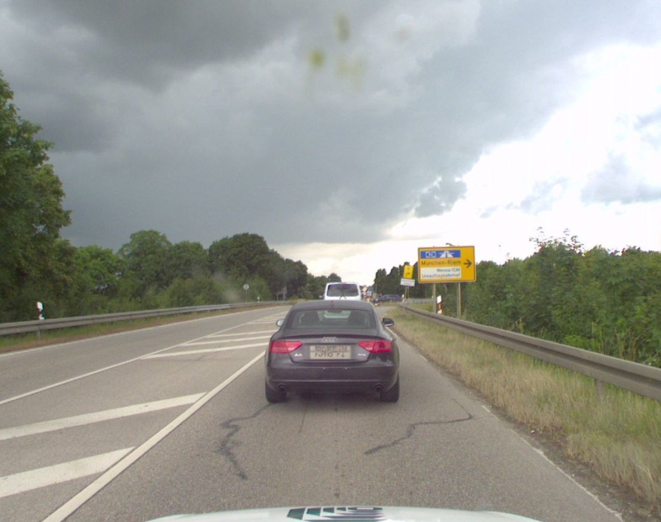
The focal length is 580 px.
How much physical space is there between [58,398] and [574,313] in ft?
31.3

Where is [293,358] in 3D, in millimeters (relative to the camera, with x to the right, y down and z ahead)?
(-464, 1186, 7081)

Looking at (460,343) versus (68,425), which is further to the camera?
(460,343)

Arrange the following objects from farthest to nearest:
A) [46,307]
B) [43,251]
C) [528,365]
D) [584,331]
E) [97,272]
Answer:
[97,272] → [43,251] → [46,307] → [584,331] → [528,365]

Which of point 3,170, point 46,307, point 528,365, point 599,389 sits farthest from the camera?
point 46,307

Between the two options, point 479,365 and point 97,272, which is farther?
point 97,272

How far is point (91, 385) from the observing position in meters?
9.35

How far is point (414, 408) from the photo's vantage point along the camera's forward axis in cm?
737

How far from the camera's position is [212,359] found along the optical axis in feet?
43.6

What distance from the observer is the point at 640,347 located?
10.4 meters

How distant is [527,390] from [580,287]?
7.83 meters

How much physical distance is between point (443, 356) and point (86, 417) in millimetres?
7288

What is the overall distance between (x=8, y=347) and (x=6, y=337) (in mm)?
1893

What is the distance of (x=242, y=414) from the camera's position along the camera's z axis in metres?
7.26

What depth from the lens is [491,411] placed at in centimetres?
713

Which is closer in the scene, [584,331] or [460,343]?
[584,331]

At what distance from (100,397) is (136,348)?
7889 millimetres

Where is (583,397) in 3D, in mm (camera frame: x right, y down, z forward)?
(2870, 1539, 6588)

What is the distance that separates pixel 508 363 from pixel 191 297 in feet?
114

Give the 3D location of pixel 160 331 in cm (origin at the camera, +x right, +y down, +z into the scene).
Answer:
(-701, 286, 2374)

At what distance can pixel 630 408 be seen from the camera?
5.86 m

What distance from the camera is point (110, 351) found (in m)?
15.4

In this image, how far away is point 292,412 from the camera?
7.13 meters
